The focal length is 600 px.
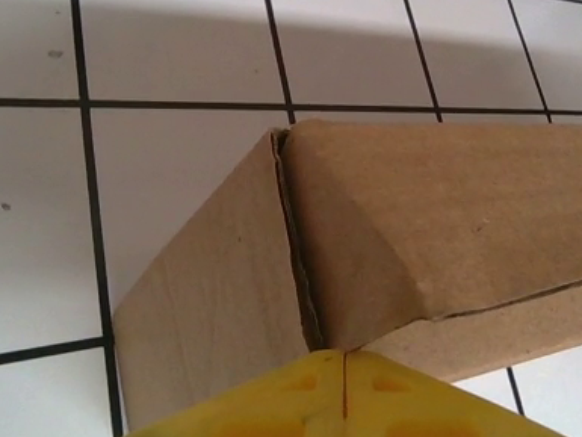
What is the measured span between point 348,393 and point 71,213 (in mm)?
194

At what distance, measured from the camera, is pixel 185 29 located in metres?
0.291

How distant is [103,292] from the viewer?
24.3cm

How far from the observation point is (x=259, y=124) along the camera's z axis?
0.295 metres

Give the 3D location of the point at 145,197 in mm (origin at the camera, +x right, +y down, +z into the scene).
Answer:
(-62, -10, 261)

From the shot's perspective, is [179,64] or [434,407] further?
[179,64]

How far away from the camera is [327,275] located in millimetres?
105

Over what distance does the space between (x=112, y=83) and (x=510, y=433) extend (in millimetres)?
240

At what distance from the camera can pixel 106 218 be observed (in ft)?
0.824

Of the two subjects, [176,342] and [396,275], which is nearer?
[396,275]

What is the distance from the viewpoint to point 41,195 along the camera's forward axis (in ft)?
0.796

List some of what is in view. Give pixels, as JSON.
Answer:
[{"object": "box", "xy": [528, 207]}]

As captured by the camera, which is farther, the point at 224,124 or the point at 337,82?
the point at 337,82

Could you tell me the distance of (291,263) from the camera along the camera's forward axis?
0.108 meters

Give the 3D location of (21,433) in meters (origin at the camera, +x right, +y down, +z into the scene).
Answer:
(-0.092, 0.074, 0.219)

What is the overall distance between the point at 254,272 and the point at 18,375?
143 millimetres

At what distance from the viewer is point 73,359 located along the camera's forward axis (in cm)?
23.2

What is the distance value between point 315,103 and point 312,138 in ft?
0.678
